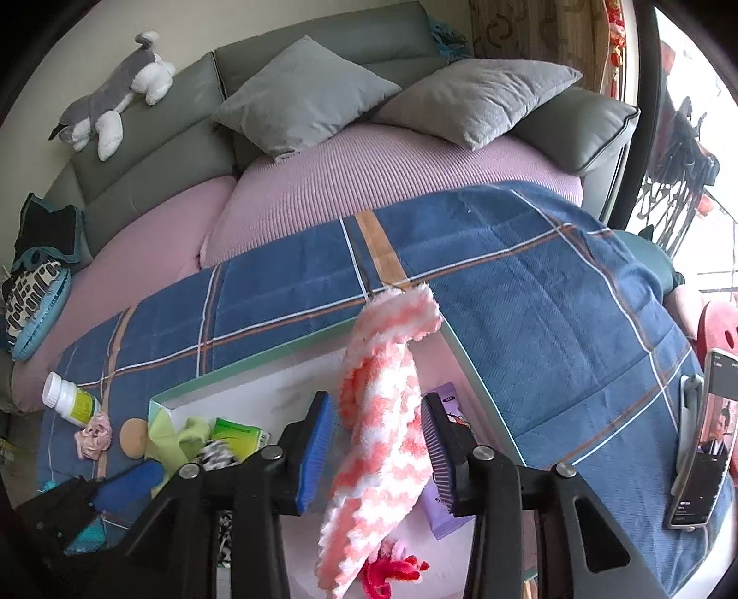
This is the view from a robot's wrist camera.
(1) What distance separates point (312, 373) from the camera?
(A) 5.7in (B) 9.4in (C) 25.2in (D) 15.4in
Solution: (B)
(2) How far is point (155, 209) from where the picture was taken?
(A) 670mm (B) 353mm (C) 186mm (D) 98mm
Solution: (A)
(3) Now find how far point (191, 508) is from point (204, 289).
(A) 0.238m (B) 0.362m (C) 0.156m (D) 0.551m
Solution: (B)
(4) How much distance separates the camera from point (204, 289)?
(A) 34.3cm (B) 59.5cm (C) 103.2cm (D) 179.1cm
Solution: (A)
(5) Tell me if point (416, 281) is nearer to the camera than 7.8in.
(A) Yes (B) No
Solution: (B)
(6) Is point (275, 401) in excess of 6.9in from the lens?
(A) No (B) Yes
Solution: (B)
